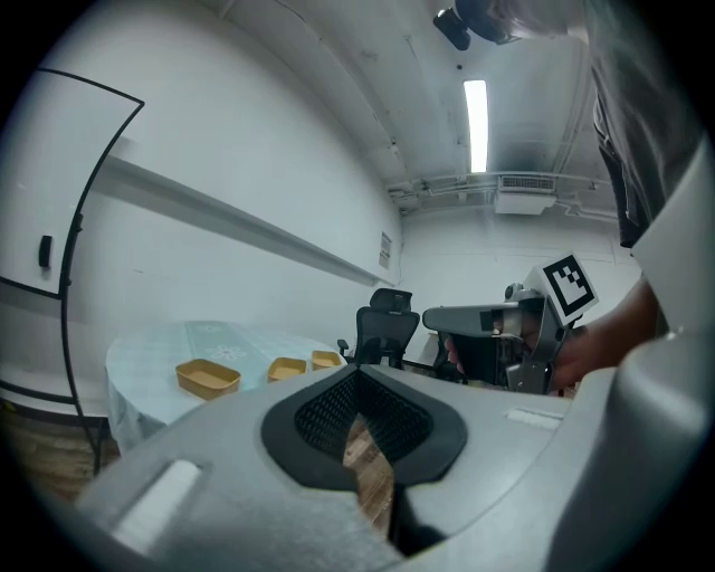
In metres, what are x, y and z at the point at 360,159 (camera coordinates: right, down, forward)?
(0.061, -1.776, 2.086)

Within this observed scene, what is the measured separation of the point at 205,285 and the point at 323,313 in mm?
1197

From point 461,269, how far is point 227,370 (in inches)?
135.39

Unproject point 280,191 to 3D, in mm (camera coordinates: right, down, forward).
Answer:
(-583, -715, 1153)

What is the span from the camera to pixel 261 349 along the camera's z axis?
0.709 metres

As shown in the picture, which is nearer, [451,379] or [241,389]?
[241,389]

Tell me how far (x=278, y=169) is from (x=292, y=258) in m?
0.767

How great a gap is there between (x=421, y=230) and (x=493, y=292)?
1.872 meters

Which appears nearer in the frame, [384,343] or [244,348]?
[244,348]

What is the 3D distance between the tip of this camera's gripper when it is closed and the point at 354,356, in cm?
132.1

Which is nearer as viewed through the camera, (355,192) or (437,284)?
(355,192)

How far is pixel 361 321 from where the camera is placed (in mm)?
1248

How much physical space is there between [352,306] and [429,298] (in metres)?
1.627

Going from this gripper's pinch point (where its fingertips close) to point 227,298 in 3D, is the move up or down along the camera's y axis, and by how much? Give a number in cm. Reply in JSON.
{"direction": "down", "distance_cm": 5.6}

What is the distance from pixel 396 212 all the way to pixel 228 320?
11.087ft

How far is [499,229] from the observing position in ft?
8.376

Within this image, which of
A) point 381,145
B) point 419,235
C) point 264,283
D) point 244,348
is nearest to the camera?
point 244,348

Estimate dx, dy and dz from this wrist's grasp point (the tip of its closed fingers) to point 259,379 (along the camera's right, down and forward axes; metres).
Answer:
(-0.313, 0.252, 0.339)

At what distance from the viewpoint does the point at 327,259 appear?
189.2cm

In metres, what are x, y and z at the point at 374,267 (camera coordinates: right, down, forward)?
(0.287, -0.241, 2.548)

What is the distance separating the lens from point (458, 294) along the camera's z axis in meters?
2.794

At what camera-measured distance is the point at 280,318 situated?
4.562 ft

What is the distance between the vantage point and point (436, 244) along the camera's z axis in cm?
318.4

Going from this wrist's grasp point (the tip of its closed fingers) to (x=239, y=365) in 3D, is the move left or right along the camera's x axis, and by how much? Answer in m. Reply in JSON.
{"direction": "left", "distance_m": 0.419}

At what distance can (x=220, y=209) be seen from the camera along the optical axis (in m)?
0.889

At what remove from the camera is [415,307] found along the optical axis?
3170 millimetres

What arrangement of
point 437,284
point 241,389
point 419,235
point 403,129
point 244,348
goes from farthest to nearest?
point 419,235 → point 437,284 → point 403,129 → point 244,348 → point 241,389
